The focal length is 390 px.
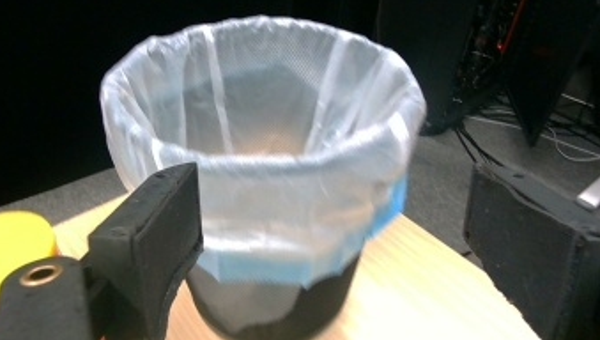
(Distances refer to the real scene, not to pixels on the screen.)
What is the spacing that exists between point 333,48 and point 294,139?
0.113 meters

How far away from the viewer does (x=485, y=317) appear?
1.458 ft

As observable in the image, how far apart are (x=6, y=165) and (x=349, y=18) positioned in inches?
51.22

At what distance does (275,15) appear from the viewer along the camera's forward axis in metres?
1.446

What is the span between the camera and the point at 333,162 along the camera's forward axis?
0.711 ft

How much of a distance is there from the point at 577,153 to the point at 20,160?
2191mm

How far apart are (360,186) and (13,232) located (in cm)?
22.4

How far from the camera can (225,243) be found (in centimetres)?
23.3

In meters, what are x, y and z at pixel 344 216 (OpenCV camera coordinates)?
(0.027, 0.028, 0.235)

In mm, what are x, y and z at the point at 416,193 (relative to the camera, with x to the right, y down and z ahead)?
(454, 92, 1503)

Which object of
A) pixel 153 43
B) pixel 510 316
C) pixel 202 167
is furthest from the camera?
pixel 510 316

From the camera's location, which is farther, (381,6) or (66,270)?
(381,6)

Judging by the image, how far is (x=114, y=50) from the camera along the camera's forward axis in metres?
1.158

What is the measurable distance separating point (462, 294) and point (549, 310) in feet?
1.440

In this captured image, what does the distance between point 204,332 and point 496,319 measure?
1.076ft

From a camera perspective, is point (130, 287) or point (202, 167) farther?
point (202, 167)

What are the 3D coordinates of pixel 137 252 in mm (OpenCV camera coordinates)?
(-28, 14, 66)

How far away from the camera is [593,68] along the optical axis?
5.697ft

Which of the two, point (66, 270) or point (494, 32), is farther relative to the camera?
point (494, 32)

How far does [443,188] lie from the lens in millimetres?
1526

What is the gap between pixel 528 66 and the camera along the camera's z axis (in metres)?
1.737

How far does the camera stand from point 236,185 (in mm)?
214

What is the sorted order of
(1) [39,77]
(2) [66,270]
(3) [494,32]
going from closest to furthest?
1. (2) [66,270]
2. (1) [39,77]
3. (3) [494,32]
